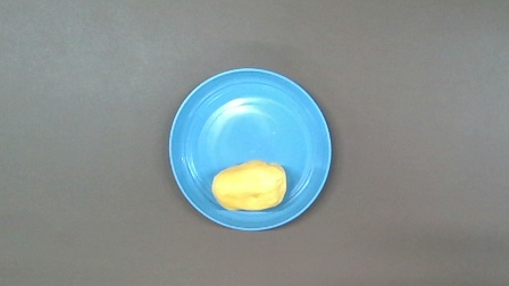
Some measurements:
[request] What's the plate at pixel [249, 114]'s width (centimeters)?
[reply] It measures about 19.9 cm.
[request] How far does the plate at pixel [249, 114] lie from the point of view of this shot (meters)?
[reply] 0.549 m or so.
